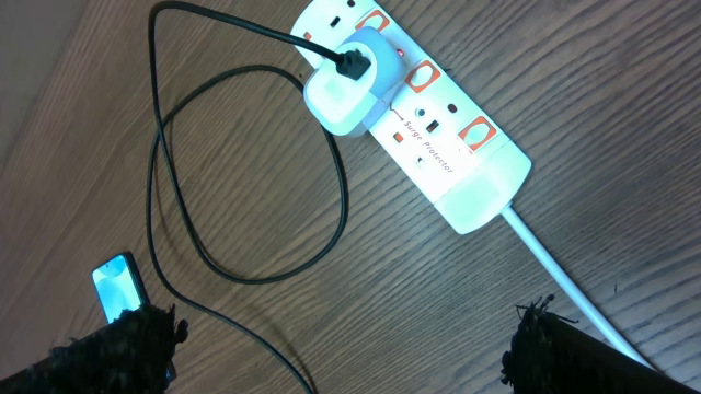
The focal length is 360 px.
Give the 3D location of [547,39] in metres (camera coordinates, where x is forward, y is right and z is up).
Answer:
(0.231, 0.131, 0.102)

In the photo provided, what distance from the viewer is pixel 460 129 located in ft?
0.766

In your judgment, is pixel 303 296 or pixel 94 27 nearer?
pixel 303 296

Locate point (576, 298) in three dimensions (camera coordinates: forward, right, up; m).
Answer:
(0.230, 0.150, -0.067)

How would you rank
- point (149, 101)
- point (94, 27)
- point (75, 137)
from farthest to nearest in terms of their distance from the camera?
point (75, 137), point (94, 27), point (149, 101)

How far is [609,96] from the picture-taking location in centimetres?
21.9

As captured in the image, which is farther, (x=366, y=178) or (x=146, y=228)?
(x=146, y=228)

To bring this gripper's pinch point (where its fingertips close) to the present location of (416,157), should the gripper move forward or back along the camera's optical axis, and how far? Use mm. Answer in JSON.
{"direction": "forward", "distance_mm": 152}

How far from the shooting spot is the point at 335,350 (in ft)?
1.030

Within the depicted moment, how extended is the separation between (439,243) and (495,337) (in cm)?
7.8

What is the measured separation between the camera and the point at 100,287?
431 millimetres

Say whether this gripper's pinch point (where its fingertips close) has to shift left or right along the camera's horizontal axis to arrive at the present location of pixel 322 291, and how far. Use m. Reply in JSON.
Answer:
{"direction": "left", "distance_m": 0.022}

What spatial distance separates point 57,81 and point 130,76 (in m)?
0.141

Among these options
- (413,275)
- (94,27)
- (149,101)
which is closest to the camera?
(413,275)

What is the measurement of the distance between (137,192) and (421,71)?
342 millimetres

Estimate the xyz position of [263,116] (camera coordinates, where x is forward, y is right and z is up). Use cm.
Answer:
(32.6, -7.7, 7.2)

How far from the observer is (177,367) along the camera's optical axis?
0.399 m

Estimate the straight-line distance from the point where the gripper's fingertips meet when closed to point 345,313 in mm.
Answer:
222

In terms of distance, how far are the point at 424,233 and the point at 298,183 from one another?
11.8cm

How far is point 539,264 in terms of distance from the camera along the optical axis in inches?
9.52

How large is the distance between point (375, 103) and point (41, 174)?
1.654 feet

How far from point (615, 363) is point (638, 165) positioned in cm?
20.6

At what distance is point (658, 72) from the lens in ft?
0.685

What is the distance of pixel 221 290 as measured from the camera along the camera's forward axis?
14.30 inches

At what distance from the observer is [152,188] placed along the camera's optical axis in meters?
0.392

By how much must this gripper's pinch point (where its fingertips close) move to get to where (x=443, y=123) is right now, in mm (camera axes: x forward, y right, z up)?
(143, 64, 83)

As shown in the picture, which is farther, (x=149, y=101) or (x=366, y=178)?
(x=149, y=101)
